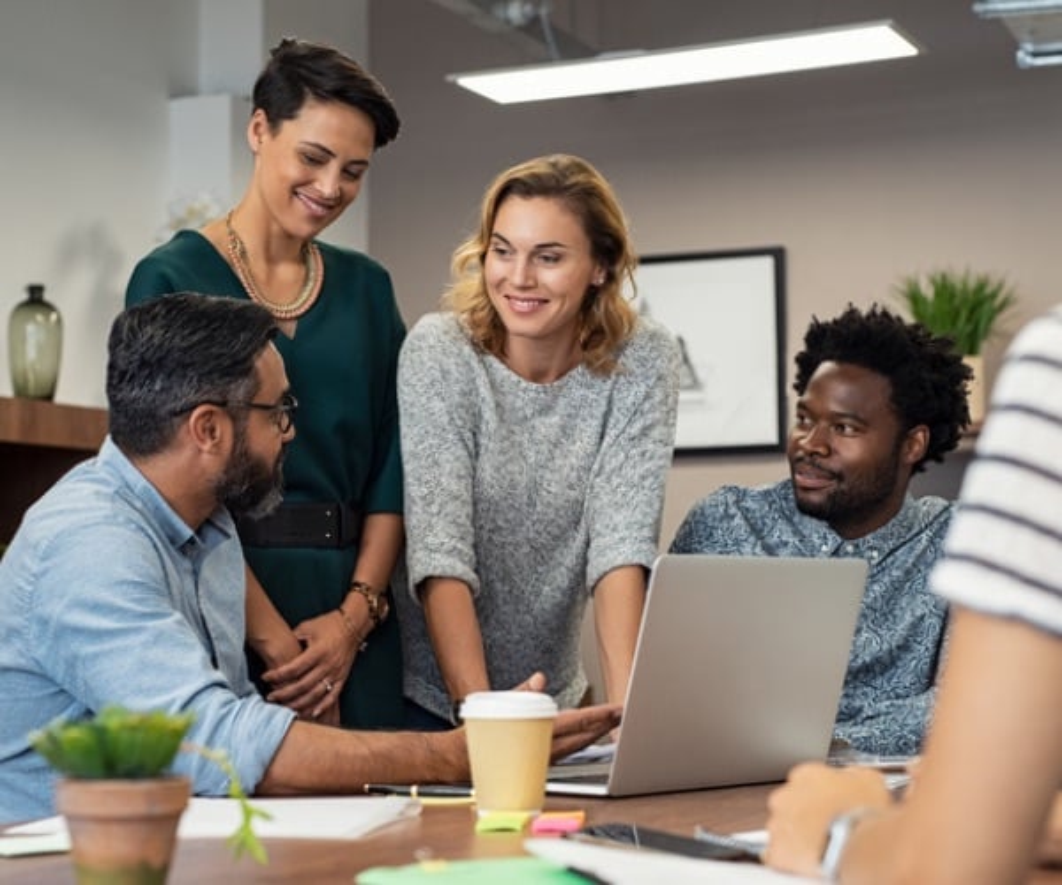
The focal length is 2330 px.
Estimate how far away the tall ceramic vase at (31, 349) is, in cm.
466.2
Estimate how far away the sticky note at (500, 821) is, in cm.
201.6
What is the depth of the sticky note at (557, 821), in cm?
200.7
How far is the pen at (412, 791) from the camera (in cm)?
221.4
